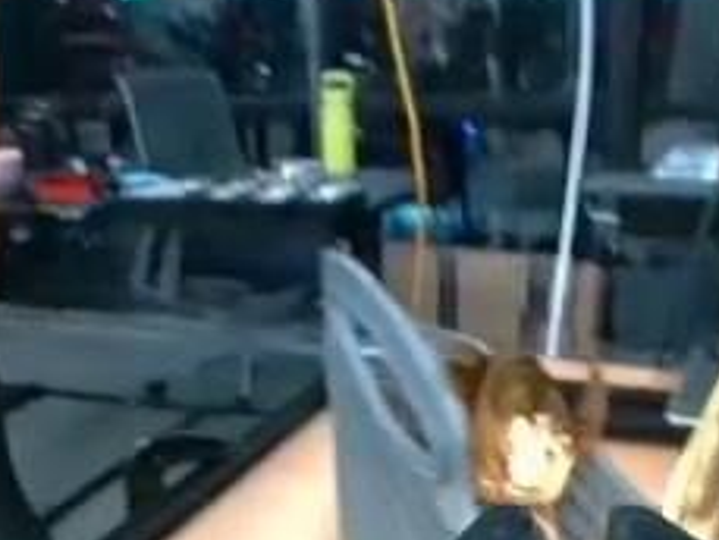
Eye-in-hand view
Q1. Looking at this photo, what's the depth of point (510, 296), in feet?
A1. It's about 11.6 feet away.

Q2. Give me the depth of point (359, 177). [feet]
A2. It's about 8.5 feet away.

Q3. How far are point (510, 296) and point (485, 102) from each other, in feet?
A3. My estimate is 2.4 feet.

